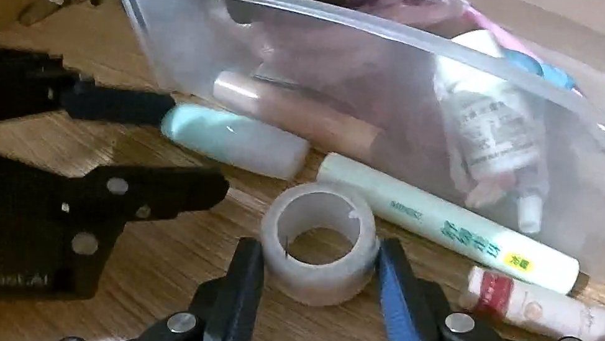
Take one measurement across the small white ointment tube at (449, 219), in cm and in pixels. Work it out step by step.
Actual span ≈ 1.5 cm
Edge pixels: (438, 244), (456, 205)
Span in pixels = sqrt((456 - 438)^2 + (244 - 205)^2) = 43 px
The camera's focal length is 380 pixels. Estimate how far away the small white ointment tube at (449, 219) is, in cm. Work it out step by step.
Depth = focal length * actual span / span in pixels = 380 * 1.5 / 43 = 13.3 cm
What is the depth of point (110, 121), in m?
0.16
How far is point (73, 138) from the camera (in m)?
0.19
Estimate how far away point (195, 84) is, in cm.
18.3
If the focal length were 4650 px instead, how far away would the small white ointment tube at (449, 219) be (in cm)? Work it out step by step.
Depth = focal length * actual span / span in pixels = 4650 * 1.5 / 43 = 162.2 cm
